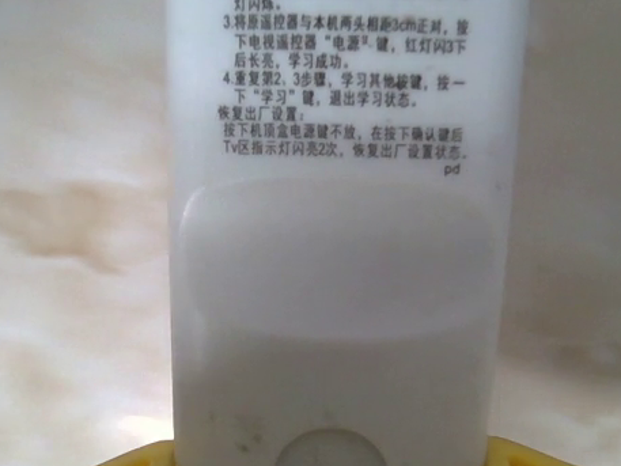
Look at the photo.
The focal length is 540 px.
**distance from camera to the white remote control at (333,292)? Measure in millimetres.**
around 69 mm

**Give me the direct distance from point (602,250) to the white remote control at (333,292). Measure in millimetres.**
around 91 mm

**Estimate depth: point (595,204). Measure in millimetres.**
around 130 mm

